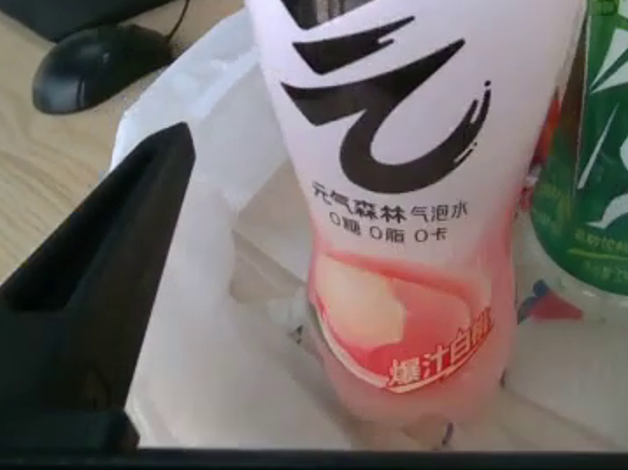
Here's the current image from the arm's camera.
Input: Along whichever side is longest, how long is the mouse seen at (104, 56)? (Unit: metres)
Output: 0.083 metres.
